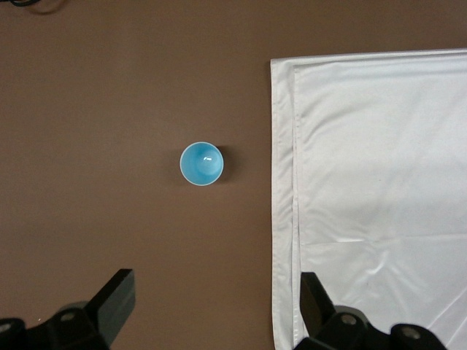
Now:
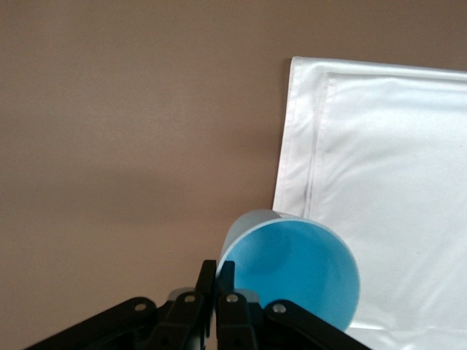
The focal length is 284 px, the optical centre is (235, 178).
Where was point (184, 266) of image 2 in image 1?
[217, 207]
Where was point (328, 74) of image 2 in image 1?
[294, 66]
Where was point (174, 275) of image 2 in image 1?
[211, 214]
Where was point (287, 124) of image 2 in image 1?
[273, 102]
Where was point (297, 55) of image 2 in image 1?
[273, 57]
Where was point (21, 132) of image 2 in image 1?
[109, 130]
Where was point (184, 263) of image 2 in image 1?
[217, 205]
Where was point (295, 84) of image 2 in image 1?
[274, 75]
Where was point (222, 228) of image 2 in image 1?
[240, 177]
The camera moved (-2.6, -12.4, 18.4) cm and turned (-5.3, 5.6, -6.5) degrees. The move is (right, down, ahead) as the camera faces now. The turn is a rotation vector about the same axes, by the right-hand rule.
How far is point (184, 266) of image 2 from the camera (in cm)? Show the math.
Match in image 1: (217, 207)
Lens distortion: small
Corrected for the turn = (217, 207) rotated by (5.3, -5.6, 6.5) degrees = (187, 177)
Shift in y = 177 - 266 = -89 px
Pixels from centre = 177 - 178 = -1 px
Depth = (focal length * move down - pixels from centre * move ahead) / shift = (284 * (-12.4) - (-1) * 18.4) / (-89) = (-3521.6 - (-18.4)) / (-89) = -3503.2 / (-89) = 39.4 cm
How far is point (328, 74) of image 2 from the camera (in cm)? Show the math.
Match in image 1: (294, 66)
Lens distortion: small
Corrected for the turn = (294, 66) rotated by (5.3, -5.6, 6.5) degrees = (281, 43)
Shift in x = 281 - 328 = -47 px
Pixels from centre = 281 - 235 = 46 px
Depth = (focal length * move right - pixels from centre * move ahead) / shift = (284 * (-2.6) - 46 * 18.4) / (-47) = (-738.4 - 846.4) / (-47) = -1584.8 / (-47) = 33.7 cm
